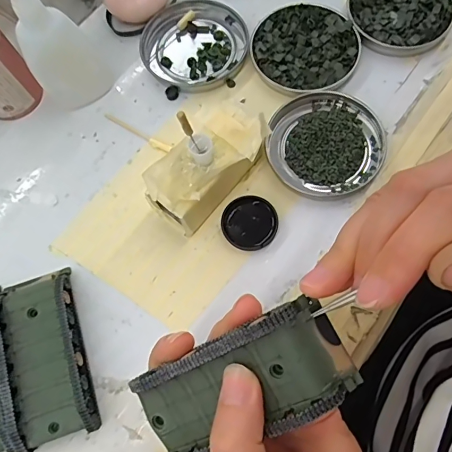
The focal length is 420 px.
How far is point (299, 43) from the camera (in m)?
0.308
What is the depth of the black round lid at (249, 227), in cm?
27.3
